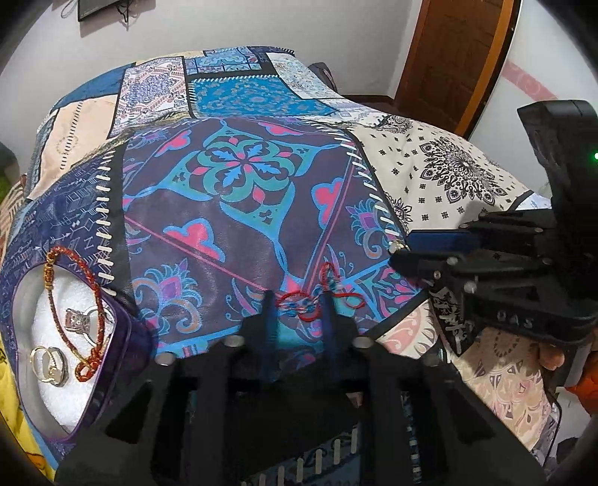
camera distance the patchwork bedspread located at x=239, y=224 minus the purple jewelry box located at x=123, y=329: 0.06 m
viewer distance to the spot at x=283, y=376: 0.10 m
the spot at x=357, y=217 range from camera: 0.16 m
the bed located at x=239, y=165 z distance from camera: 0.15 m
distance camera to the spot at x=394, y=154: 0.20 m
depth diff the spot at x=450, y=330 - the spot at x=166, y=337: 0.03 m
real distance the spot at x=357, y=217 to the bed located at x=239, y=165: 0.09 m
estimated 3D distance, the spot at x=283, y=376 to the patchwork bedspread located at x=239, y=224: 0.09 m
